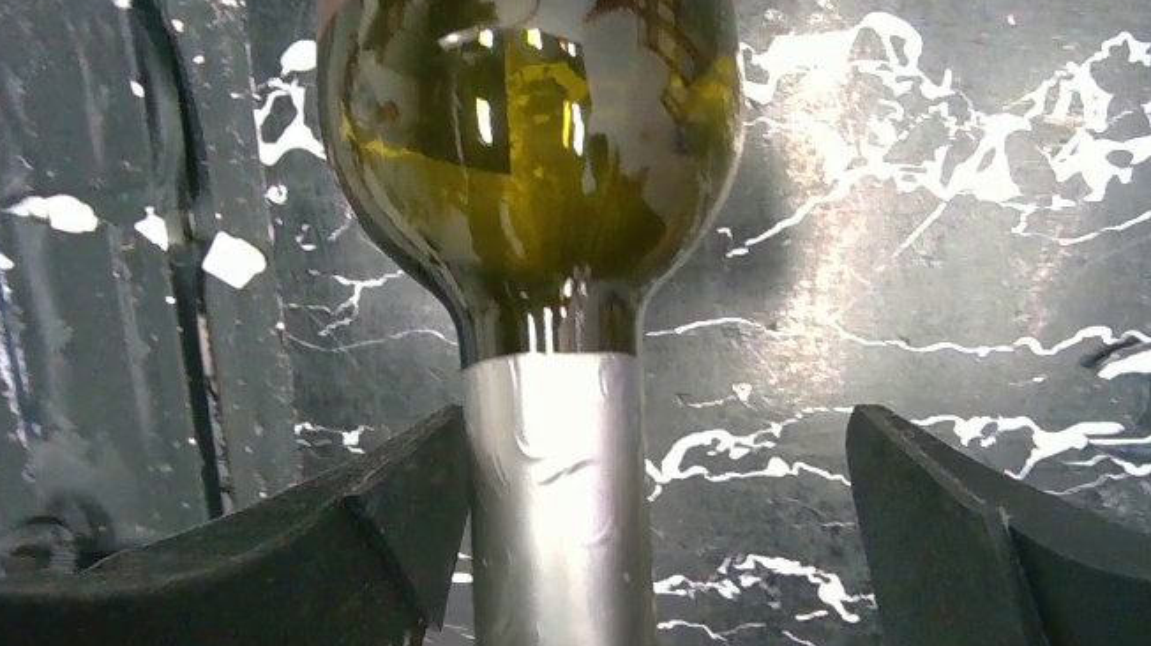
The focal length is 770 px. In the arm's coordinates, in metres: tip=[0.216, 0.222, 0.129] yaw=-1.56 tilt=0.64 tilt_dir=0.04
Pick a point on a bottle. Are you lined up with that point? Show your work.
Bottle: pixel (532, 90)
Where the gripper would land if lowered straight down: (662, 416)
Gap right in the image ≈ -0.019 m
Gap up in the image ≈ 0.060 m
Image right, in the arm's axes = (cos(yaw), sin(yaw)) = (cos(-1.56), sin(-1.56)) = (0.011, -1.000)
Image up, in the arm's axes = (-sin(yaw), cos(yaw)) = (1.000, 0.011)
Move = gap right × image right + gap up × image up = -0.019 × (0.011, -1.000) + 0.060 × (1.000, 0.011) = (0.060, 0.020) m
New position = tip + move = (0.216, 0.222) + (0.060, 0.020) = (0.276, 0.242) m
Length of the move = √(0.060² + 0.020²) = 0.063 m
Lined up (within 0.02 m)? 0.063 ≥ 0.02, so no
